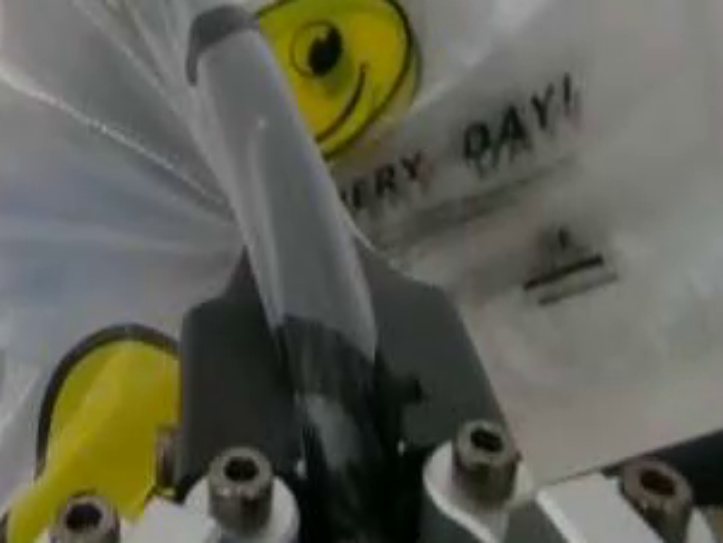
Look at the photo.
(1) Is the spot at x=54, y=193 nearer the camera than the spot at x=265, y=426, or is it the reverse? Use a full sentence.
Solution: Between the spot at x=54, y=193 and the spot at x=265, y=426, the one that comes first in depth is the spot at x=265, y=426.
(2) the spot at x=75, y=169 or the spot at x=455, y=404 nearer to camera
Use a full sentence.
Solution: The spot at x=75, y=169 and the spot at x=455, y=404 differ in depth, and the closer of them is the spot at x=455, y=404.
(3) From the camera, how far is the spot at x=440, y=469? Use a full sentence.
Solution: The range from the camera to the spot at x=440, y=469 is 3.6 inches.
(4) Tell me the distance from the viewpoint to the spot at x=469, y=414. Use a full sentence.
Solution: The distance from the camera to the spot at x=469, y=414 is 3.9 inches.
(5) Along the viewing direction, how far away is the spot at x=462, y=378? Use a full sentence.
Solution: Seen from the camera, the spot at x=462, y=378 lies at a depth of 4.1 inches.
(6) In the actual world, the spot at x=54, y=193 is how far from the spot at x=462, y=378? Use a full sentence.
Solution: Taking depth into account, the spot at x=54, y=193 and the spot at x=462, y=378 are 3.8 inches apart.
